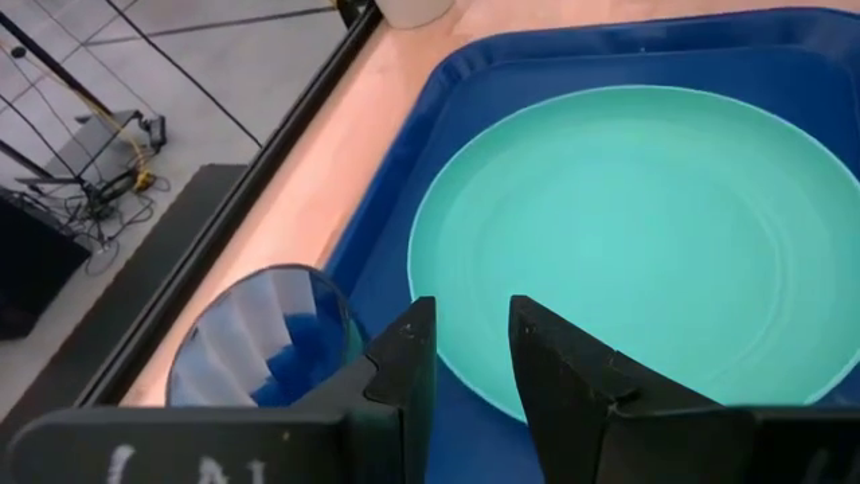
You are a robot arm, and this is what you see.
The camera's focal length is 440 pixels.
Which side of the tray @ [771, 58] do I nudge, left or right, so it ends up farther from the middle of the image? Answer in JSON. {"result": "left"}
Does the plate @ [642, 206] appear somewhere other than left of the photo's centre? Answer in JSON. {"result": "yes"}
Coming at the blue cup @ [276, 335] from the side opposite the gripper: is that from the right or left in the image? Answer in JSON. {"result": "left"}
